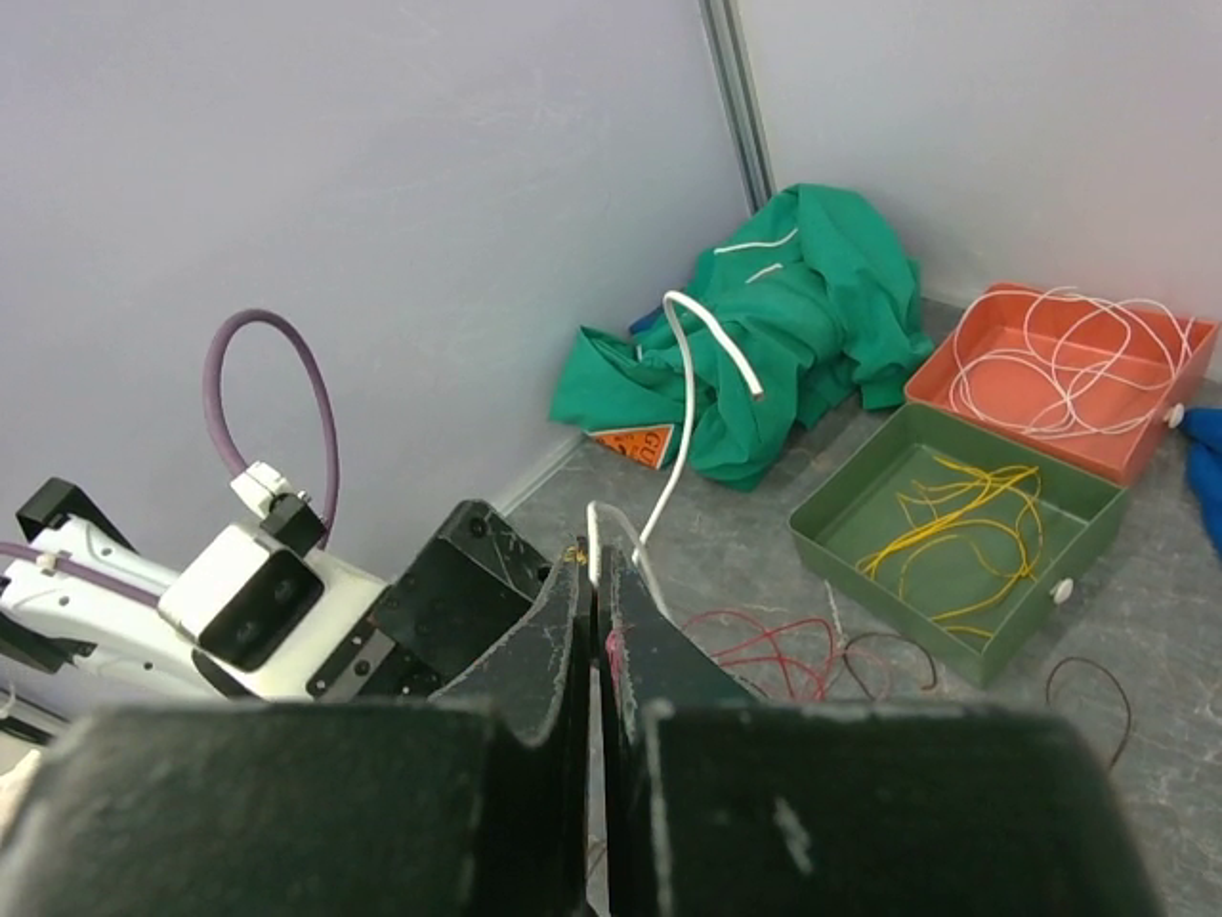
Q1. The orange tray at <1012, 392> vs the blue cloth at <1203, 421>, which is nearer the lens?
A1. The blue cloth

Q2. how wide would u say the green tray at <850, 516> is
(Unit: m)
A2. Approximately 0.202 meters

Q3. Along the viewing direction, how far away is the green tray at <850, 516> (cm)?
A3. Approximately 70.8 centimeters

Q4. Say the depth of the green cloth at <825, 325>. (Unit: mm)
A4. Approximately 736 millimeters

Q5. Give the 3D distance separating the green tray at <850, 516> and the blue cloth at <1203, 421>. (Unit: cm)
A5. Approximately 29.7 centimeters

